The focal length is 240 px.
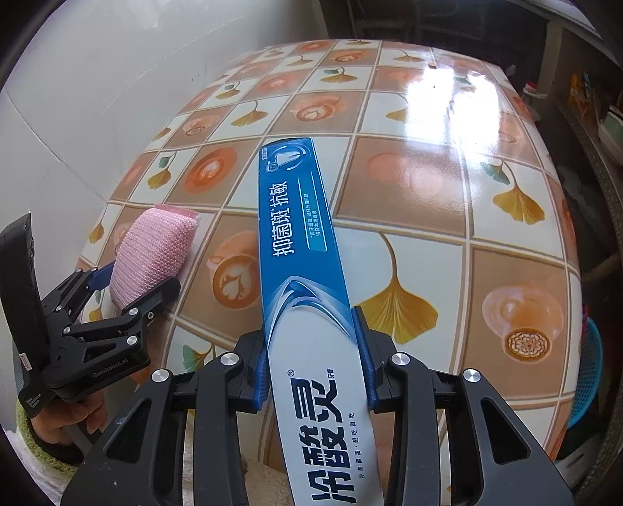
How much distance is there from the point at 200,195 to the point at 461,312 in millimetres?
238

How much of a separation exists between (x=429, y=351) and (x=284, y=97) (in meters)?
0.32

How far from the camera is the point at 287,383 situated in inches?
2.90

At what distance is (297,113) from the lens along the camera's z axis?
23.6 centimetres

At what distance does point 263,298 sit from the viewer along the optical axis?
0.297 ft

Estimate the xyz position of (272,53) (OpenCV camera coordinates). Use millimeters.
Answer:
(-104, -462, 390)

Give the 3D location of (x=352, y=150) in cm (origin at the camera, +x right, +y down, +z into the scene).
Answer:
(2.9, -9.2, 19.0)

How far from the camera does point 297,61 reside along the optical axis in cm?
32.7

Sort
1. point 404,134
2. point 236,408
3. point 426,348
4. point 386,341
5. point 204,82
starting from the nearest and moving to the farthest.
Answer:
point 236,408
point 386,341
point 426,348
point 404,134
point 204,82

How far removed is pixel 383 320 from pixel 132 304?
6.34 inches

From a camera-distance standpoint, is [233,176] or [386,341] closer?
[386,341]

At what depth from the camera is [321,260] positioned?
0.309 feet

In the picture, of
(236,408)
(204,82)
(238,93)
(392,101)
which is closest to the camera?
(236,408)

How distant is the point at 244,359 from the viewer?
7.9cm

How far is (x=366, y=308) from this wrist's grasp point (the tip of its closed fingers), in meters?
0.03

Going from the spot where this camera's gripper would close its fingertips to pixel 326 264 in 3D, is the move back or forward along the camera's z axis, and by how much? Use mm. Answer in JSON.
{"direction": "back", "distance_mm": 36}

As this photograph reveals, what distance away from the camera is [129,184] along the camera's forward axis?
0.26 meters

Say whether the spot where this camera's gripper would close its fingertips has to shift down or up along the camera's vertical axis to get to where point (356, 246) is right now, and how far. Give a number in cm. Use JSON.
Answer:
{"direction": "up", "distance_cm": 4.3}

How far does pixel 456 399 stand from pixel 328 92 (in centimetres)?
31.5

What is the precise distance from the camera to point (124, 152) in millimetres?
296

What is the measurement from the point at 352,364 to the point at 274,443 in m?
0.09

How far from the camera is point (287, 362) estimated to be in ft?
0.26

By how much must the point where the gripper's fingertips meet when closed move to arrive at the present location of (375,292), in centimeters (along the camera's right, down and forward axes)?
(3.2, -1.6, 0.7)

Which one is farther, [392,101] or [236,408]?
[392,101]

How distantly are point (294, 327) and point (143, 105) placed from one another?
0.49 metres

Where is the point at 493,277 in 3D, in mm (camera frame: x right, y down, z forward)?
(110, 13, 121)
